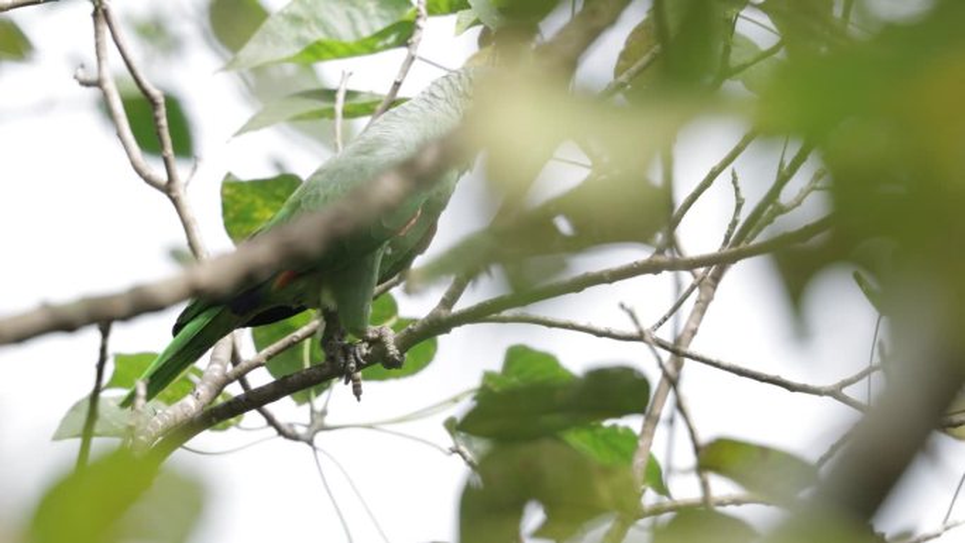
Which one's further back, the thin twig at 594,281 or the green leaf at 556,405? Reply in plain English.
Of the thin twig at 594,281 and the green leaf at 556,405, the one farther from the camera is the thin twig.
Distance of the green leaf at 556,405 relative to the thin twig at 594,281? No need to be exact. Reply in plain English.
The direct distance between the thin twig at 594,281 and the green leaf at 556,405 works out to 9 inches.
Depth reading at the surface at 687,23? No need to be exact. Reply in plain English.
The picture puts the surface at 687,23 at a depth of 37 inches.
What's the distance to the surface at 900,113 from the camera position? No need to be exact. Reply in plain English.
The surface at 900,113 appears at a camera distance of 35 inches.
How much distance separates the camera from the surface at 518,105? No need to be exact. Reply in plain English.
Along the camera's viewing axis, the surface at 518,105 is 38 inches out.
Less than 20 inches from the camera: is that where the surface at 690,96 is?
No.
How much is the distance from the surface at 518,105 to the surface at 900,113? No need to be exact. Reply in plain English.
The surface at 518,105 and the surface at 900,113 are 8 inches apart.
